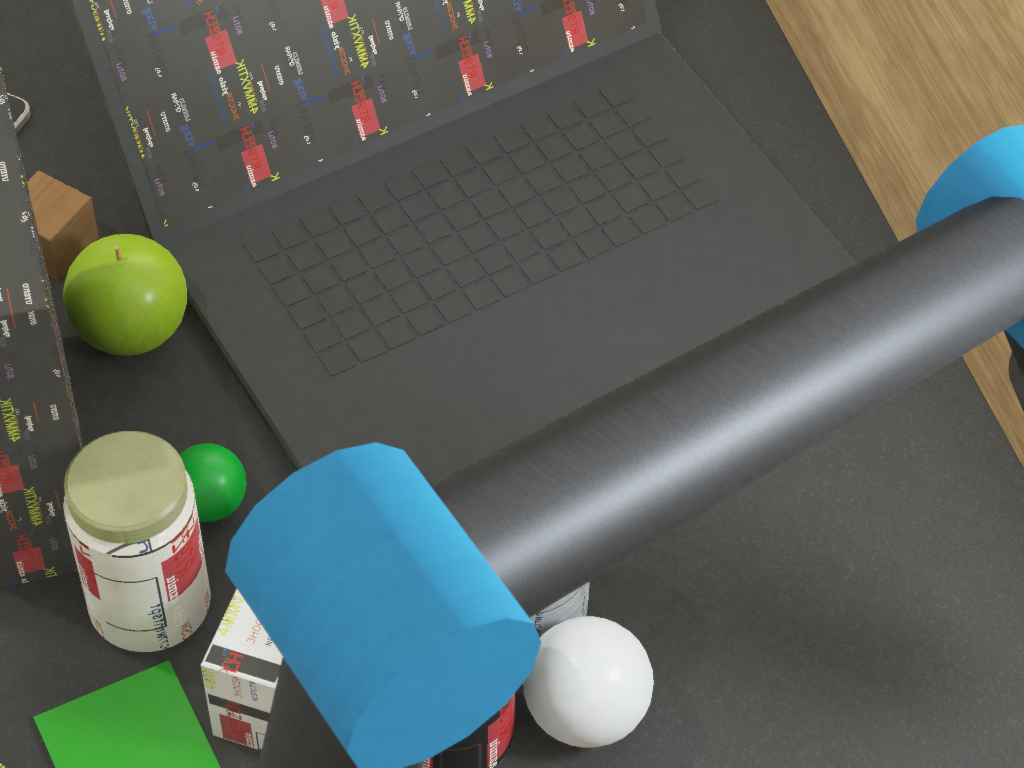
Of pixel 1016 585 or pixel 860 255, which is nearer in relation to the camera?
pixel 1016 585

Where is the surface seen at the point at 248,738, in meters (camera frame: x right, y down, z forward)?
(-0.135, 0.182, 1.258)

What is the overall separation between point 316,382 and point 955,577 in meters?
0.372

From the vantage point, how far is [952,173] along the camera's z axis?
0.972 m

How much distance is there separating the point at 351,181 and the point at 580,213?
14.0 cm

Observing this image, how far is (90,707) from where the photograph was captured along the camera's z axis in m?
1.275

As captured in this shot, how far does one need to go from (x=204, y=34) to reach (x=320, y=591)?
31.11 inches

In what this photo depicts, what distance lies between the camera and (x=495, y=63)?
1505 mm

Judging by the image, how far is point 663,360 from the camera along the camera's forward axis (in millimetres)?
1401

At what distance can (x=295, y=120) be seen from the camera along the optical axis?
4.778 feet

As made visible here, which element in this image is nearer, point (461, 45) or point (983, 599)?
point (983, 599)

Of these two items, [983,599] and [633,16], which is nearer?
[983,599]

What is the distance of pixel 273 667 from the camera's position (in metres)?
1.209

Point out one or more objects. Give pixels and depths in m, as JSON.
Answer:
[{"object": "jar", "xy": [137, 541], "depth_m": 1.210}]

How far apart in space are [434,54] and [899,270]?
646mm

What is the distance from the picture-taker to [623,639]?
4.061ft

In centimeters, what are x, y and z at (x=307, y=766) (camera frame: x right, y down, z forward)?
(-6.1, 11.3, 72.6)

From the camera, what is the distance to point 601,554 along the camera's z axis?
74.3cm
